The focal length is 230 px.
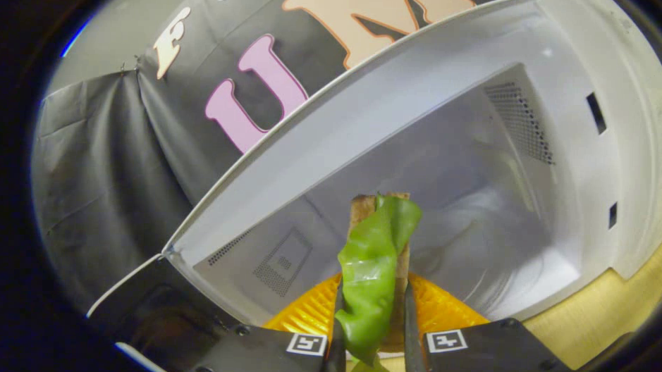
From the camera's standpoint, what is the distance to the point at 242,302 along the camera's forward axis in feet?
0.565

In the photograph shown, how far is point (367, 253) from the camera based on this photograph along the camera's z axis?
10.9 cm

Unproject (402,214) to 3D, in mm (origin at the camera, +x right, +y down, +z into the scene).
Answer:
(39, 18, 121)

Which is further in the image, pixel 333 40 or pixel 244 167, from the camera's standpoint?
pixel 333 40

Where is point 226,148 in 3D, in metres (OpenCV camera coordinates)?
(-0.305, -0.117, 0.598)

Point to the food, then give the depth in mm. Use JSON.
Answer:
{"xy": [373, 263], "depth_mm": 105}

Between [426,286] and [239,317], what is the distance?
0.542ft

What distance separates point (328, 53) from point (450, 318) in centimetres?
50.7

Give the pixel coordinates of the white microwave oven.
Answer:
(624,130)

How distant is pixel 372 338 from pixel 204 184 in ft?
2.502

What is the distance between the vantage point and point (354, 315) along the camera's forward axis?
88 mm

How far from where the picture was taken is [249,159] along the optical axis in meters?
0.097

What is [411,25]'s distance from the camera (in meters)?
0.323

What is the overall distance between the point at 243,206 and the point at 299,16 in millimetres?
526

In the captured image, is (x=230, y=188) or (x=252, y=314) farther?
(x=252, y=314)

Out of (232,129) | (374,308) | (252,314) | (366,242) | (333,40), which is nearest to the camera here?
(374,308)

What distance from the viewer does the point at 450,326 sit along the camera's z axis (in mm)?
68

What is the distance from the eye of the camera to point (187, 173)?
0.699m

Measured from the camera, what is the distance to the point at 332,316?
0.089m
